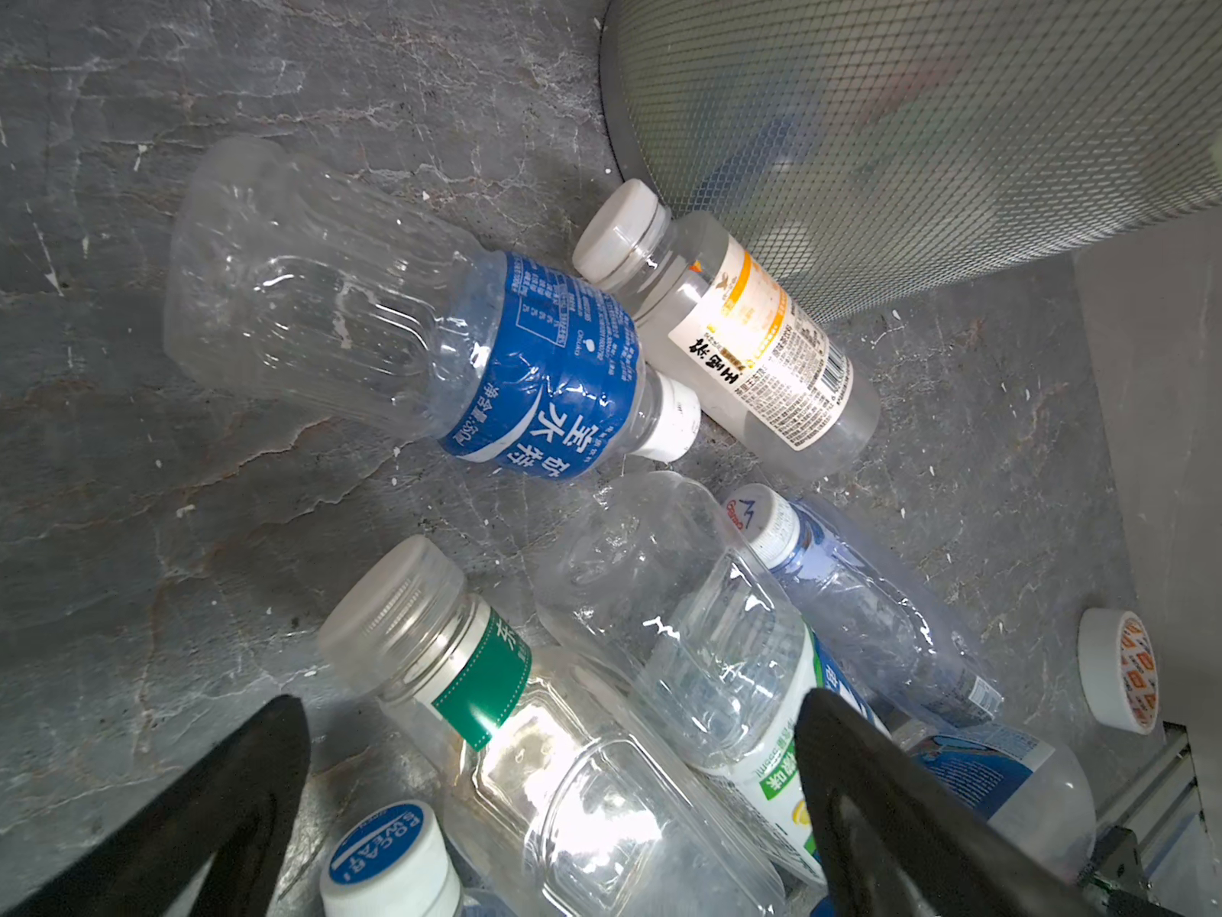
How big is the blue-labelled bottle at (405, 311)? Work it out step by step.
Actual span ≈ 15.9 cm
Opposite edges: (172, 245), (693, 393)
Span in the image = √((693 − 172)² + (393 − 245)²) = 542 px
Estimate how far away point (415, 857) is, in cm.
12.8
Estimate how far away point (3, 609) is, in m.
0.130
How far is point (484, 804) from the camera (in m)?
0.136
